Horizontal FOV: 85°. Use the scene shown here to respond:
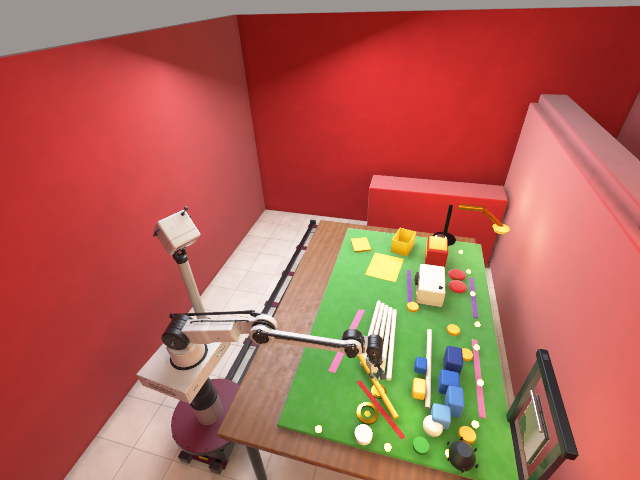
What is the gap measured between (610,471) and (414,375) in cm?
81.2

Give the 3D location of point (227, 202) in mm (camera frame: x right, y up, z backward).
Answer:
(-975, 395, -3680)

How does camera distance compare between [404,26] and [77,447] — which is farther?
[404,26]

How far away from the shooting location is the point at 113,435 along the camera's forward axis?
2.37 m

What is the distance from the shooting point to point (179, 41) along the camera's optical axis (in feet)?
8.72

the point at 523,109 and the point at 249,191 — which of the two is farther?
the point at 249,191

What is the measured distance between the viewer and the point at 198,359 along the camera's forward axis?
5.839 feet

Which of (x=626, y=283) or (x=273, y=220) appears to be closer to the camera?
(x=626, y=283)

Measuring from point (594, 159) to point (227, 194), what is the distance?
3.03 metres

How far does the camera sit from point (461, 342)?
6.535ft

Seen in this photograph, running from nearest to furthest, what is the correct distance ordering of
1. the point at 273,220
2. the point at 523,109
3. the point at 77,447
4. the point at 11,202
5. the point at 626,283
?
1. the point at 626,283
2. the point at 11,202
3. the point at 77,447
4. the point at 523,109
5. the point at 273,220

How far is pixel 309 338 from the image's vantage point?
61.15 inches

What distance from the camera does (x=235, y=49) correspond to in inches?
135.59

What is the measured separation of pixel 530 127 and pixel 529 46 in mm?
716

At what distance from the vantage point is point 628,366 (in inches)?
51.92

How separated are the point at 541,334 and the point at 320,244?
1605 millimetres

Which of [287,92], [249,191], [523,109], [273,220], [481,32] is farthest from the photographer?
[273,220]

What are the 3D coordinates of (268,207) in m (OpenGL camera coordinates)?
(-0.686, 0.433, -4.651)

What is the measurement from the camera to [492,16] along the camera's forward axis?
2880mm

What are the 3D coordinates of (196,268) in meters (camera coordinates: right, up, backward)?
(-1.159, -0.268, -3.277)

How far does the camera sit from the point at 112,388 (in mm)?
2454

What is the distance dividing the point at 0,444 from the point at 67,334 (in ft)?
1.89

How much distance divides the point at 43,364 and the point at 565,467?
2743 millimetres
